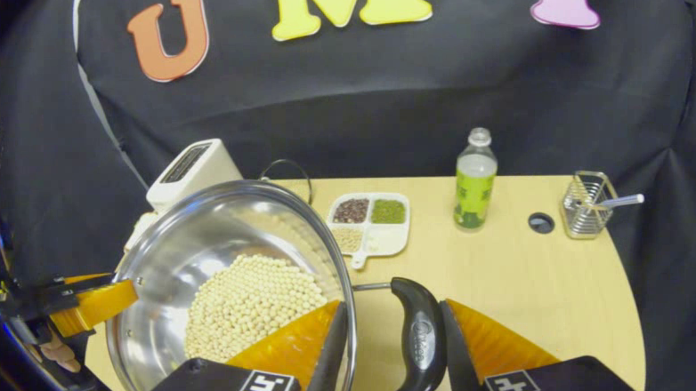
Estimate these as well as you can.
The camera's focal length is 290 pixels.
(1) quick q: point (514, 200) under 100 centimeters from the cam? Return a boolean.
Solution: True
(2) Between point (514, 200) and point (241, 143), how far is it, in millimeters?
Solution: It comes to 742 millimeters.
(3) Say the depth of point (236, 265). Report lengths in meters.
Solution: It's roughly 0.251 meters from the lens.
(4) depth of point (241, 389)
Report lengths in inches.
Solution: Roughly 2.5 inches from the viewpoint.
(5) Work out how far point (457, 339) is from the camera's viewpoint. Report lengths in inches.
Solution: That's 3.9 inches.
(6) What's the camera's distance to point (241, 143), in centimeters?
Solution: It's roughly 79.9 centimeters from the lens.
